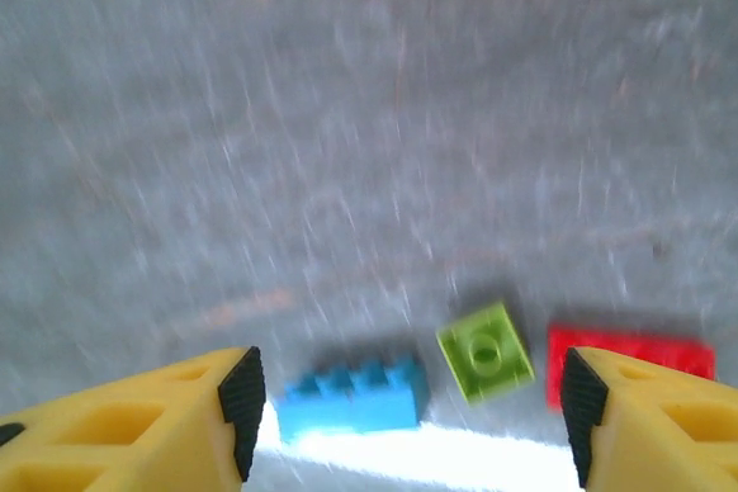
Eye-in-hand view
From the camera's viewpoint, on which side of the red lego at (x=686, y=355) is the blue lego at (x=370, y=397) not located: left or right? Right.
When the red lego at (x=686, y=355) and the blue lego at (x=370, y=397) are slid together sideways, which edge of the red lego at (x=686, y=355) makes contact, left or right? Left.
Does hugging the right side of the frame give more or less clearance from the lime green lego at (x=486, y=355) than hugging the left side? Less.
